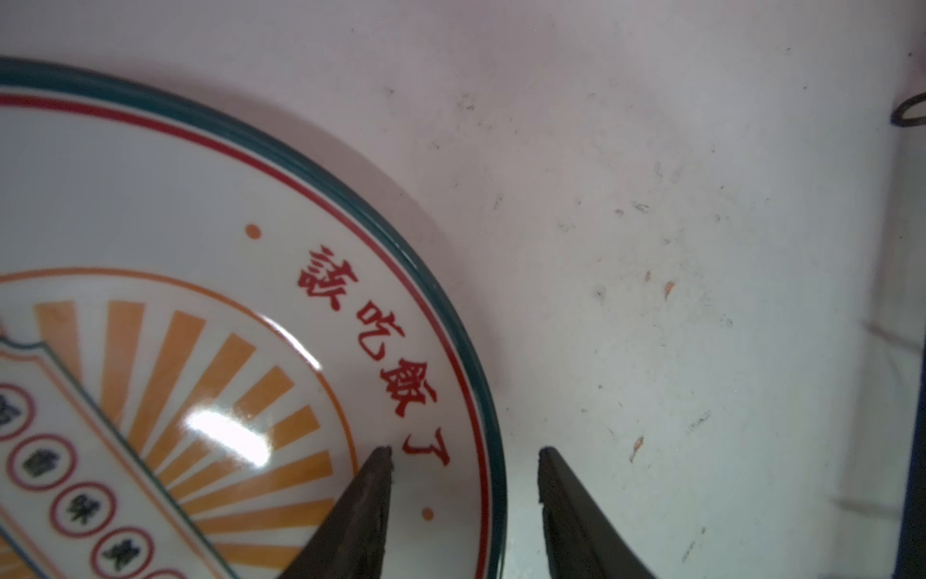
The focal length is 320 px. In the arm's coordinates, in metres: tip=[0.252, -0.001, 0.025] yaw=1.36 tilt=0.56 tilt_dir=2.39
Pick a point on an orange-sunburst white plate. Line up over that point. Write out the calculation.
Orange-sunburst white plate: at (233, 336)
Spot straight below the gripper: (452, 452)
Error right in the picture ≈ -0.062 m
Error up in the picture ≈ 0.038 m
Picture right, in the arm's axes = (cos(yaw), sin(yaw)) = (cos(1.36), sin(1.36)) = (0.209, 0.978)
Picture up, in the arm's axes = (-sin(yaw), cos(yaw)) = (-0.978, 0.209)
Move = error right · picture right + error up · picture up = -0.062 · (0.209, 0.978) + 0.038 · (-0.978, 0.209) = (-0.050, -0.053) m
New position = tip + move = (0.252, -0.001) + (-0.050, -0.053) = (0.202, -0.054) m
Distance to move = √((-0.050)² + (-0.053)²) = 0.073 m
Lined up already (within 0.02 m)? 0.073 ≥ 0.02, so no
